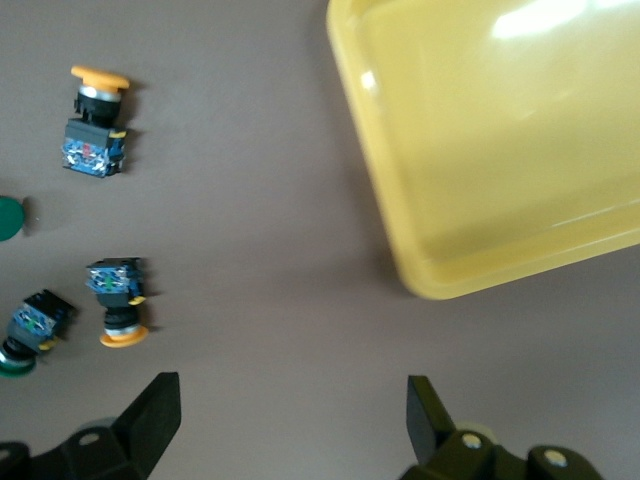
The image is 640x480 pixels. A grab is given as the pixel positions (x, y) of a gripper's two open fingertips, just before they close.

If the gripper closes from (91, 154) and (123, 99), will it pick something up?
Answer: No

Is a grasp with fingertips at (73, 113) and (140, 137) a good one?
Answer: Yes

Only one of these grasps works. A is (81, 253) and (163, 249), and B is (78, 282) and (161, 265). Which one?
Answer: B

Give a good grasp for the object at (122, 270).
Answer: [[85, 291], [169, 300]]

